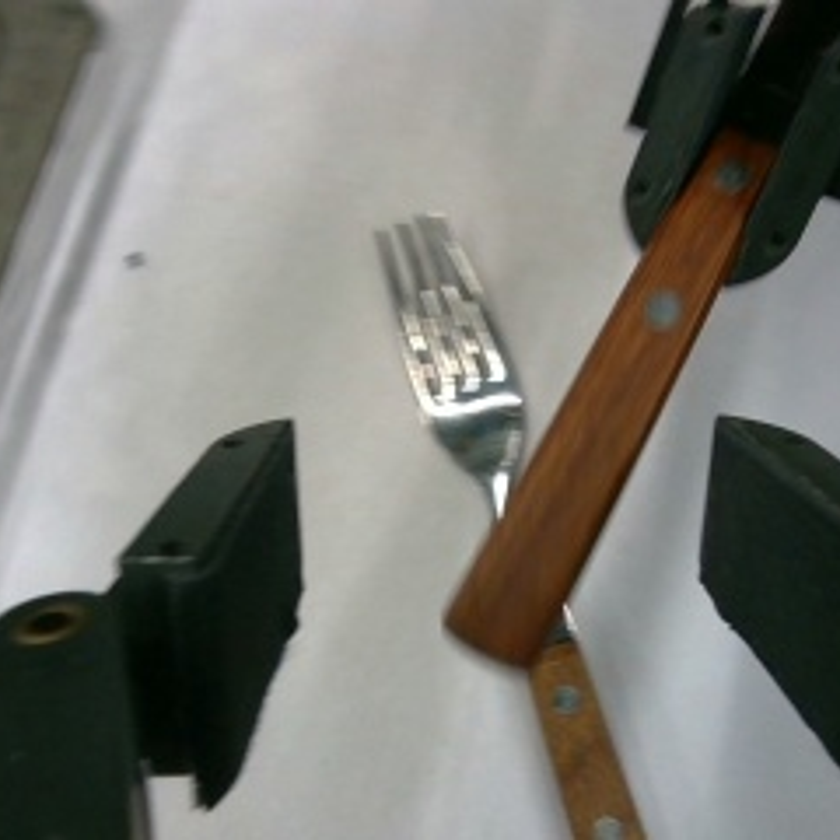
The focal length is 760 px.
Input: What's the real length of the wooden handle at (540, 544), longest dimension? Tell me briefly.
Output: close to 0.094 m
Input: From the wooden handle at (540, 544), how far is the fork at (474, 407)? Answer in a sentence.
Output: I get 0.076 m.
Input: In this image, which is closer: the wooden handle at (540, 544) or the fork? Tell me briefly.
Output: The wooden handle, it seems.
